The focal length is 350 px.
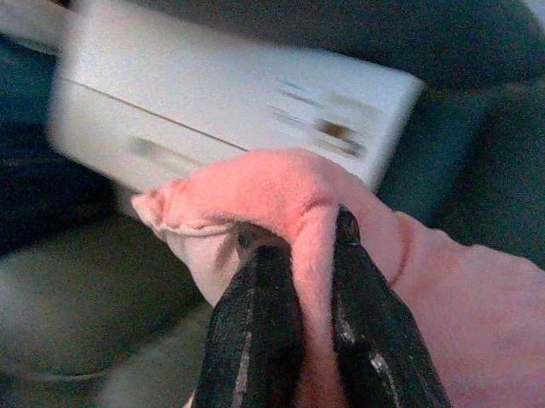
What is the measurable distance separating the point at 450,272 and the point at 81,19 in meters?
0.43

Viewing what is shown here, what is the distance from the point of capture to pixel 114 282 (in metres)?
0.38

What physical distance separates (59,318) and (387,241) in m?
0.35

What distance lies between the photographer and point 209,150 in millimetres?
335

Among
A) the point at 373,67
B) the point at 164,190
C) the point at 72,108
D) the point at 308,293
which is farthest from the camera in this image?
the point at 72,108

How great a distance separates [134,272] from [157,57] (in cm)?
23.8

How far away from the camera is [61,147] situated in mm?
396

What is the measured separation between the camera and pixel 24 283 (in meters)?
0.36

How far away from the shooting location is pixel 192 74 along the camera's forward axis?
1.083 feet

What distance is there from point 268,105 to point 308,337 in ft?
0.90

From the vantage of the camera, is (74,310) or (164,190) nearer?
(164,190)

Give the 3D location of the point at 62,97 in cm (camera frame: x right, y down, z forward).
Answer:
(-24.2, -12.1, 38.5)

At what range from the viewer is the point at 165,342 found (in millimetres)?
344

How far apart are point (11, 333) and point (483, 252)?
0.41 m

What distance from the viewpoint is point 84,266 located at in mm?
391

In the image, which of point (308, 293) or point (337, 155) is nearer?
point (308, 293)

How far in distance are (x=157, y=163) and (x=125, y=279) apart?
0.14 meters

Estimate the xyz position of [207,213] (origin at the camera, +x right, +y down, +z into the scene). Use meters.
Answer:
(-0.022, 0.003, 0.108)

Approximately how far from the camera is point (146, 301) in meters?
0.38

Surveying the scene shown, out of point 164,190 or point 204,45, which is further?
point 204,45

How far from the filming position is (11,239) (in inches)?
17.61

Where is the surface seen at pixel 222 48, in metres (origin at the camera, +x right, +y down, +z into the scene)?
(-0.051, -0.145, 0.318)

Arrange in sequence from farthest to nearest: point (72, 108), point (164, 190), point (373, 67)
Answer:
point (72, 108), point (373, 67), point (164, 190)
